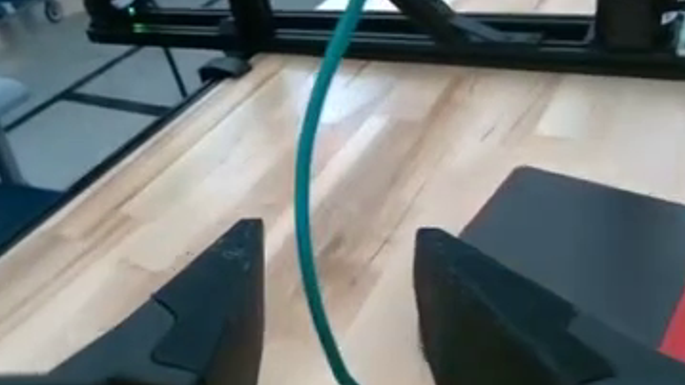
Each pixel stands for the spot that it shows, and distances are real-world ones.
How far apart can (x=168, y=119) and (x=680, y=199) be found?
0.417 m

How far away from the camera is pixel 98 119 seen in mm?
2226

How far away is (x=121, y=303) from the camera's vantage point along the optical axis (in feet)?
1.251

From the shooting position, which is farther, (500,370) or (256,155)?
(256,155)

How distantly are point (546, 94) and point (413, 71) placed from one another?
122mm

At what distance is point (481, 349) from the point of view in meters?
0.082

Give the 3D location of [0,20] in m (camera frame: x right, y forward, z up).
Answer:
(-2.002, 3.376, 1.007)

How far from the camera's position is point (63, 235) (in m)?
0.450

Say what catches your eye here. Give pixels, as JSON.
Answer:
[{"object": "loose strand", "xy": [306, 161]}]

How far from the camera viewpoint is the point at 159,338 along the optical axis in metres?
0.065

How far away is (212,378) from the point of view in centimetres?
6.4

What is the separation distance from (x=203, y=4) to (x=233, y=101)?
259.0 cm

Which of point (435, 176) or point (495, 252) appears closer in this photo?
point (495, 252)

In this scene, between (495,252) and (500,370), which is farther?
(495,252)

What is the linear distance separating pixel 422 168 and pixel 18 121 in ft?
7.670

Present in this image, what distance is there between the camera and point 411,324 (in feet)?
1.109

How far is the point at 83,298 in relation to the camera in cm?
39.1

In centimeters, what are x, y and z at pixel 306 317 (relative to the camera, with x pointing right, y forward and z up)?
(-2.1, 35.2, -6.9)
